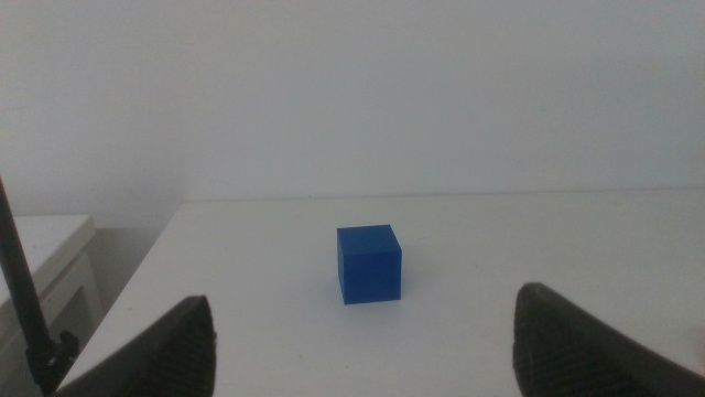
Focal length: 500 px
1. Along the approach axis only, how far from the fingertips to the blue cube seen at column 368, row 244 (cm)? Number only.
30.7
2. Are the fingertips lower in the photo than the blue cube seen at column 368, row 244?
yes
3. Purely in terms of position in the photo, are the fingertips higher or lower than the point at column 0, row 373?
higher
